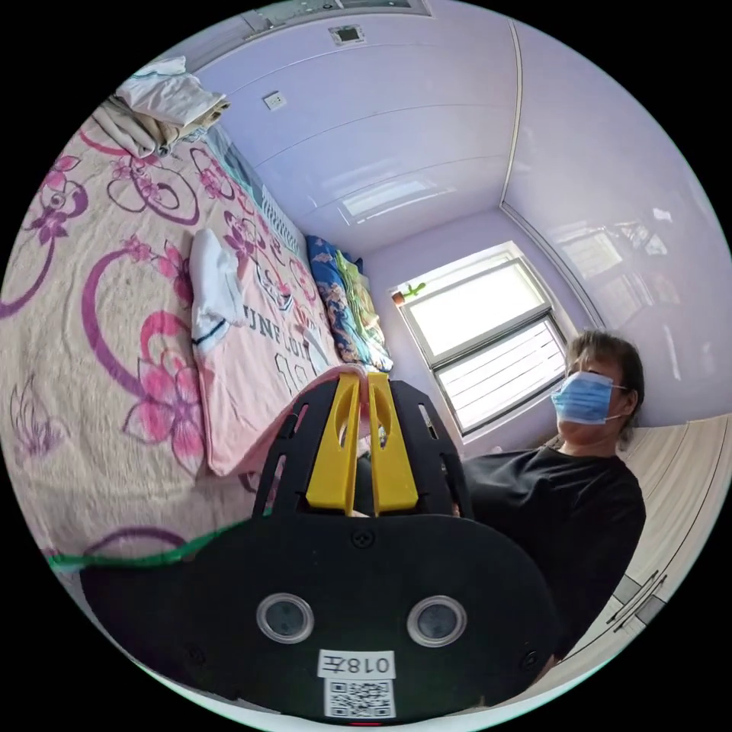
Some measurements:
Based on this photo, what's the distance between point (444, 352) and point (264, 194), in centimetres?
205.9 centimetres
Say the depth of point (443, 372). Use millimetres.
2210 millimetres
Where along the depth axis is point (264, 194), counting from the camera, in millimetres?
1075 millimetres
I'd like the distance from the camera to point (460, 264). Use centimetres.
219.5 centimetres
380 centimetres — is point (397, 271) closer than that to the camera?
yes
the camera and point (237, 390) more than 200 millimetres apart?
yes
